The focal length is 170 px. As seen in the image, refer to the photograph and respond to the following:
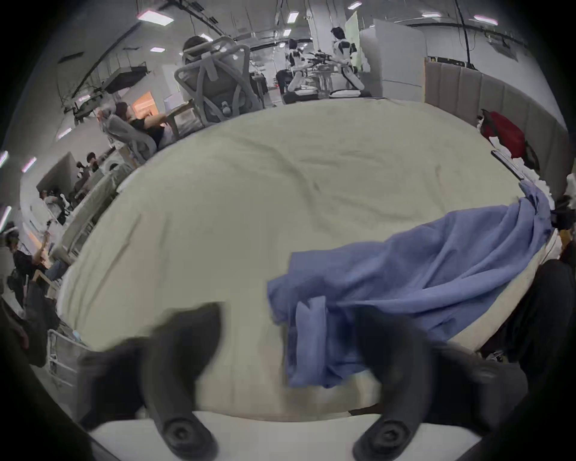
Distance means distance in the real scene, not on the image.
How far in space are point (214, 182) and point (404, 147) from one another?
1.353ft

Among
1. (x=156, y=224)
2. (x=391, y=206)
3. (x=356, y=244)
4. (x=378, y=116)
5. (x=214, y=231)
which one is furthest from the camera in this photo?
(x=378, y=116)

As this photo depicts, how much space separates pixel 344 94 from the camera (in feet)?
6.755

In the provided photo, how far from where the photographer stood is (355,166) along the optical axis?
26.0 centimetres

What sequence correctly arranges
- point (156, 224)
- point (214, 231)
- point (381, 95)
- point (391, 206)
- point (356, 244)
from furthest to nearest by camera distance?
point (381, 95)
point (156, 224)
point (214, 231)
point (391, 206)
point (356, 244)

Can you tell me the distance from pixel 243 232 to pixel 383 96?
11.196 feet

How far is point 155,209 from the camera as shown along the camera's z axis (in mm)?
312

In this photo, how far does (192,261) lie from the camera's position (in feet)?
0.637

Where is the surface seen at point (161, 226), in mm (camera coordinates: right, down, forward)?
(-235, -8, 261)

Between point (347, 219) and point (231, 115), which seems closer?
point (347, 219)

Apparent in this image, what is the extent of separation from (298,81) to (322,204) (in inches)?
151.25

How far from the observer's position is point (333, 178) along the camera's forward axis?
0.810 ft

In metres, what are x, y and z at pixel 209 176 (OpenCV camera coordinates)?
(-0.175, -0.120, 0.339)

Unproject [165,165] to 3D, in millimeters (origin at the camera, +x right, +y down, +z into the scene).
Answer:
(-509, -270, 550)

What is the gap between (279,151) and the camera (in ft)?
1.130

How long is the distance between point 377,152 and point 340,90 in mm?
2911

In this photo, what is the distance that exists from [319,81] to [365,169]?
4.151 metres

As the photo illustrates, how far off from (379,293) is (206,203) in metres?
0.288

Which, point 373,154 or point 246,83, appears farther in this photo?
point 246,83

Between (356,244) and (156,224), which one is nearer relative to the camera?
(356,244)

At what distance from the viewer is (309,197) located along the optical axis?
22.7 centimetres

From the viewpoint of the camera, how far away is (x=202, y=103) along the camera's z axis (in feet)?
2.991

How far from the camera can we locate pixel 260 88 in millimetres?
1123
